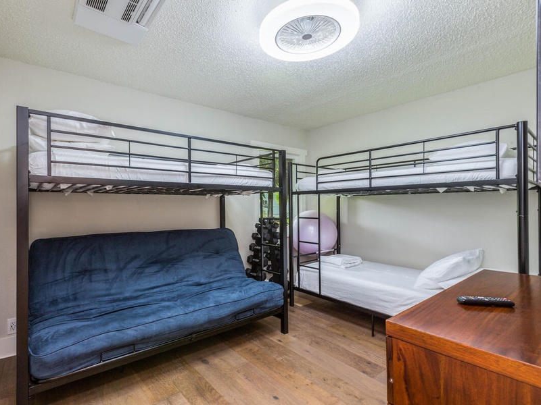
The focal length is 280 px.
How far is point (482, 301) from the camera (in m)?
1.057
